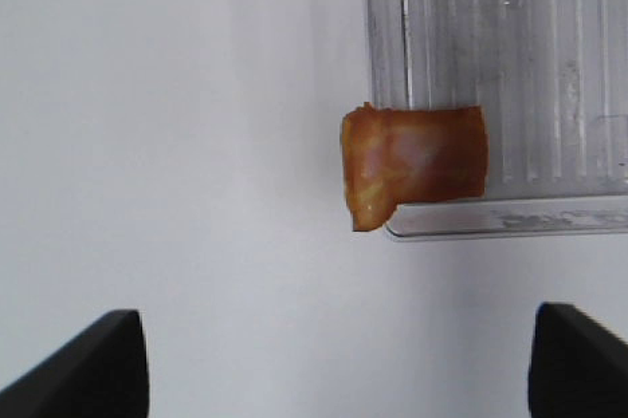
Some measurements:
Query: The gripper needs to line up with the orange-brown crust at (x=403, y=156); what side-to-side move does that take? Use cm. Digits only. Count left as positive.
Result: -3.3
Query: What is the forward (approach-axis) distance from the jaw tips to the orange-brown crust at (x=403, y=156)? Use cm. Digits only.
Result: 18.6
